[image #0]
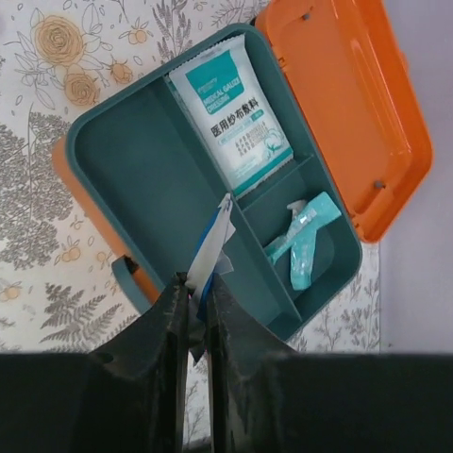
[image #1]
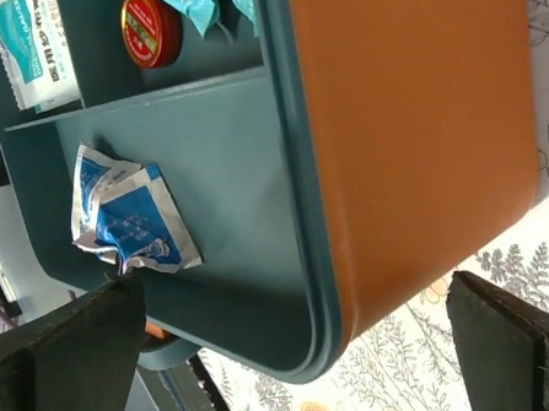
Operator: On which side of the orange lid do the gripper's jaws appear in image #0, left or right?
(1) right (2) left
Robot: (2) left
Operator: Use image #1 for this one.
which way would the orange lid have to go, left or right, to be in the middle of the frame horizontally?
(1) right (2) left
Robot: (1) right
